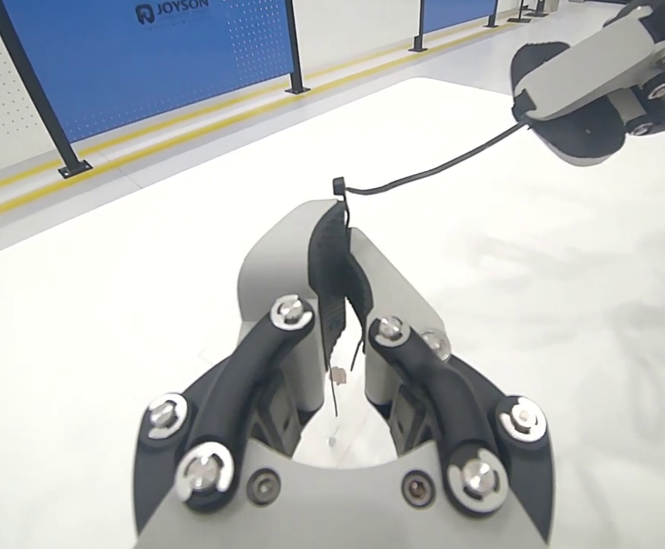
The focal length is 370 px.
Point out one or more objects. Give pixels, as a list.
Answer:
- strap (430,173)

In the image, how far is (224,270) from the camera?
33.1 centimetres

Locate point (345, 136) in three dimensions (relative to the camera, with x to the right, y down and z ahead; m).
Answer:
(0.019, -0.198, 0.512)

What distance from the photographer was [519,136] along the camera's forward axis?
47.4cm

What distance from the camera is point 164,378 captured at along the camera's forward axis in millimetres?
256

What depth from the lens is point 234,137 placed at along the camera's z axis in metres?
1.978

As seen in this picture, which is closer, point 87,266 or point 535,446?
point 535,446

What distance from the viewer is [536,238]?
0.331 metres

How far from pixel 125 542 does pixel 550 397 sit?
24.5 cm

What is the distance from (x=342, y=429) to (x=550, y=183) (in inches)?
13.42

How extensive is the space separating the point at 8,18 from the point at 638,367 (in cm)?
211.2

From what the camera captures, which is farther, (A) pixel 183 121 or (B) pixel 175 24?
(A) pixel 183 121

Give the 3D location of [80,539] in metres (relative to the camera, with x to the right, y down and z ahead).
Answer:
(-0.127, 0.133, 0.193)

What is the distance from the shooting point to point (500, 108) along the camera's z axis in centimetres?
54.3

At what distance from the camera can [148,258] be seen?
0.348 m

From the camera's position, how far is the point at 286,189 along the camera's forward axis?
42.0 centimetres

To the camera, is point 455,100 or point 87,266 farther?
point 455,100

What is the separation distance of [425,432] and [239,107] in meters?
2.527
